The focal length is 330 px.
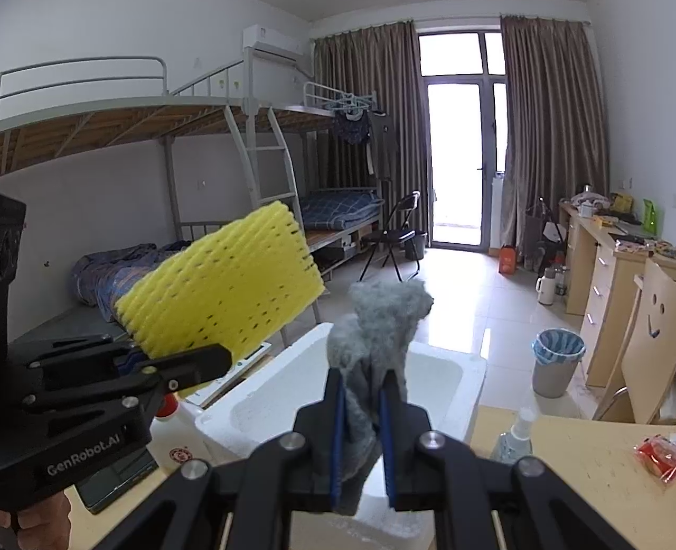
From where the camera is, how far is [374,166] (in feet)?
10.57

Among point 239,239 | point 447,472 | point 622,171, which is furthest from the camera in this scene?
point 622,171

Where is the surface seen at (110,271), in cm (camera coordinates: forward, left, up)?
(151.9, 130.4, 4.1)

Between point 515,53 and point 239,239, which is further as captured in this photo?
point 515,53

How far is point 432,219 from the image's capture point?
11.871 ft

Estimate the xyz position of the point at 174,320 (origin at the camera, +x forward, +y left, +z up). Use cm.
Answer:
(14.6, 8.2, -2.2)

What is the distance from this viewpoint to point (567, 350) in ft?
4.20

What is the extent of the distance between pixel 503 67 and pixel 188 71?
3.14 meters

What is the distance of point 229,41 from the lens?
2.46 m

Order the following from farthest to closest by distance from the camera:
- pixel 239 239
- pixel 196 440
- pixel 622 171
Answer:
pixel 622 171 > pixel 196 440 > pixel 239 239

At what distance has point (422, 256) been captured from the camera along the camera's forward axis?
10.998 ft

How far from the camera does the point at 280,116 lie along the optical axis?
2.27 metres

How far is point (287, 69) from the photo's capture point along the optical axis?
3250 millimetres

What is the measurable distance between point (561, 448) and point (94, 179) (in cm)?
263.9

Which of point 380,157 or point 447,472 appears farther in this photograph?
point 380,157

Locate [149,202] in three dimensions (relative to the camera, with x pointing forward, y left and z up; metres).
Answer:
(2.183, 1.476, 0.583)

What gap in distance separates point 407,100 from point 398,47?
0.69 m

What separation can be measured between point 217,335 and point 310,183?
3993 mm

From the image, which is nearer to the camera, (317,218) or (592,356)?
(592,356)

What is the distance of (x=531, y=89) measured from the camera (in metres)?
2.46

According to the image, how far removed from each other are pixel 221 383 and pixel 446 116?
363.3 cm

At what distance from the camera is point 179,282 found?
0.484 ft

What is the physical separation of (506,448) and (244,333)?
246 mm
